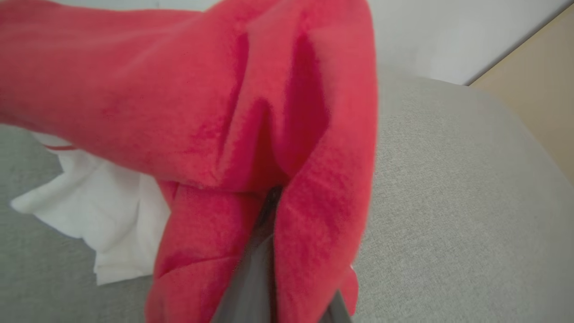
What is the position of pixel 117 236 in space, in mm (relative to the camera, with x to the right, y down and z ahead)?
(-90, 40, 115)

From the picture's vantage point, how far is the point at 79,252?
109mm

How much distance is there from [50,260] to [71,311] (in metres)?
0.028

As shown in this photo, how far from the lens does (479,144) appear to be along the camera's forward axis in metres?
0.279

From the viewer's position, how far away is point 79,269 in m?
0.105

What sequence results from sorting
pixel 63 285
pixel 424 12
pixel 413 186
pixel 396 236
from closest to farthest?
1. pixel 63 285
2. pixel 396 236
3. pixel 413 186
4. pixel 424 12

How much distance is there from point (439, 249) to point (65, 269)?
257 millimetres

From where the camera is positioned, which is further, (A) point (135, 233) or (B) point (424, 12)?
(B) point (424, 12)

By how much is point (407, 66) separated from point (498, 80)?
40.6cm

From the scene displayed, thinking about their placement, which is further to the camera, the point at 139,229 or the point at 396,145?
the point at 396,145

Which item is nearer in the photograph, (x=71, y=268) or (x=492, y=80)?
(x=71, y=268)

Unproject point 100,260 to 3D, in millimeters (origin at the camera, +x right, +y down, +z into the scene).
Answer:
(-94, 51, 108)

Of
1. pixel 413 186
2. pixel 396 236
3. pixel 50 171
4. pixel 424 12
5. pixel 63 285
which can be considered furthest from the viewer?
pixel 424 12

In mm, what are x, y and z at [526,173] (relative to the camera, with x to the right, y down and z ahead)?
(338, 17, 287)

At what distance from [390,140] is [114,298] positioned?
25.2 centimetres

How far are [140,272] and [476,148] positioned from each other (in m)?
0.369

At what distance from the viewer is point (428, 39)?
0.611m

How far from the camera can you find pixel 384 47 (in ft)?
1.955

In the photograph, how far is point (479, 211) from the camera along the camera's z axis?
0.221 metres

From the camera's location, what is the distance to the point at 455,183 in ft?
0.761

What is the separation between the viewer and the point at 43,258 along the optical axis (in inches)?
4.12

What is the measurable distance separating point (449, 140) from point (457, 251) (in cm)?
14.0

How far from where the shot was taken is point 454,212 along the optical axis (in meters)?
0.210
